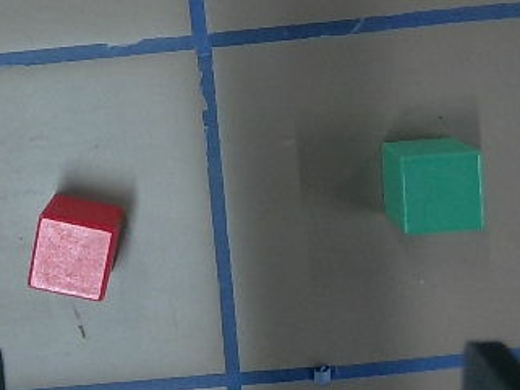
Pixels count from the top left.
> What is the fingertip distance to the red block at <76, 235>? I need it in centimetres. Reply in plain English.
Right now, the red block at <76, 235> is 31 cm from the gripper tips.
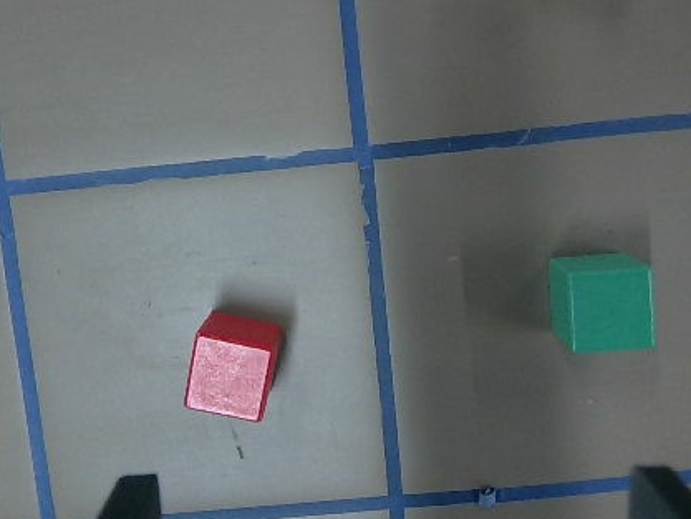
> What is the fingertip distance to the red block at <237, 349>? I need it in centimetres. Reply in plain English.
Right now, the red block at <237, 349> is 31 cm from the gripper tips.
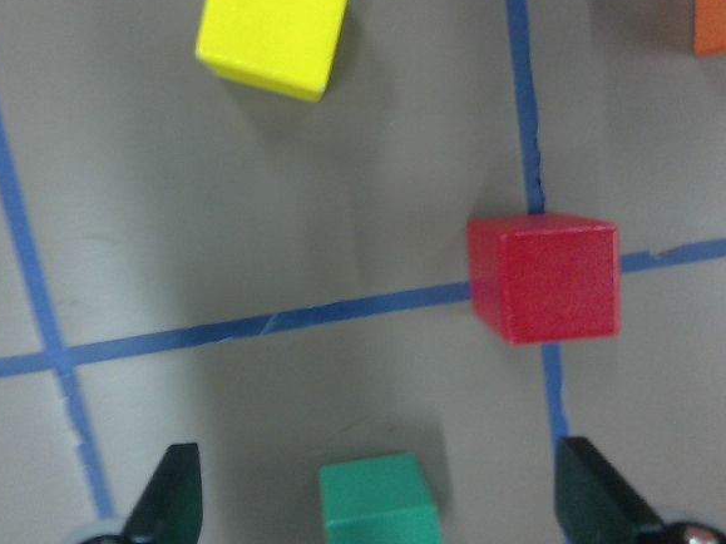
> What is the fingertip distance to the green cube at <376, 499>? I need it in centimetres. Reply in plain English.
Right now, the green cube at <376, 499> is 12 cm from the gripper tips.
